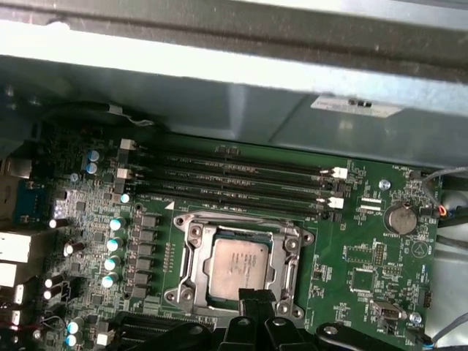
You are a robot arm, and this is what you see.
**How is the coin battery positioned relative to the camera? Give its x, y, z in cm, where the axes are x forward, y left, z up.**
20.7, -12.1, -2.8

